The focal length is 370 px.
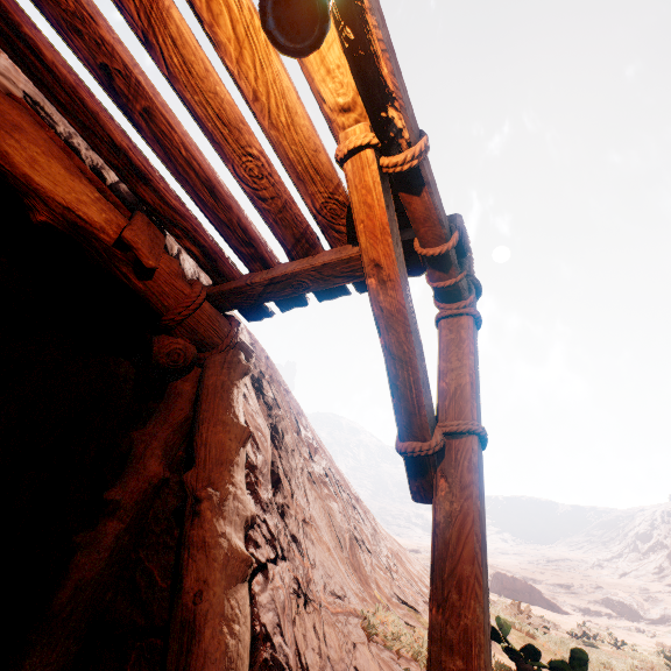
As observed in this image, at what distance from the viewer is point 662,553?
6098cm

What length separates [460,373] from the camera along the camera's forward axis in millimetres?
2439

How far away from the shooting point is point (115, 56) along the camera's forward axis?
85.9 inches

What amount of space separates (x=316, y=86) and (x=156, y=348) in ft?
8.07

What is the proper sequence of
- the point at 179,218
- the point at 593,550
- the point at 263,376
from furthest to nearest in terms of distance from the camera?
the point at 593,550 > the point at 263,376 > the point at 179,218

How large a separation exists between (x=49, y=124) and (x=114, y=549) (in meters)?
3.23

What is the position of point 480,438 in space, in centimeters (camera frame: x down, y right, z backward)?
(60, 85, -221)

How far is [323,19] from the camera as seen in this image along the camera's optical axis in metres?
1.19

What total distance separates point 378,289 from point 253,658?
2.25 meters

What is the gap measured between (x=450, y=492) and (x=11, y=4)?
148 inches

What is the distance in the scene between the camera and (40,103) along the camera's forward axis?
2710 mm

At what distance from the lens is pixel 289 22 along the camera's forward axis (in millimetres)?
1232

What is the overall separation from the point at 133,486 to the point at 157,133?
2.68 m

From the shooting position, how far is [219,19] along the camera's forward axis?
6.41 feet

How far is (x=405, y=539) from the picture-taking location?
73.4 m

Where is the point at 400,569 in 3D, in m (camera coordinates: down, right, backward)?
(3.76, 1.04, -6.09)

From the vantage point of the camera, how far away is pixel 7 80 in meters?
2.51

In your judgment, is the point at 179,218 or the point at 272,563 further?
the point at 179,218

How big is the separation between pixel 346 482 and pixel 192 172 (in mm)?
5577

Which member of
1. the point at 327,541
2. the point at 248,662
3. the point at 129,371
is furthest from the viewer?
the point at 327,541

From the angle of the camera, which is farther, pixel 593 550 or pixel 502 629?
pixel 593 550

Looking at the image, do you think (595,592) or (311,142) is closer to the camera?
(311,142)

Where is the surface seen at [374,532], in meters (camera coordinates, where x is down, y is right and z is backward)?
(3.28, 0.64, -6.28)
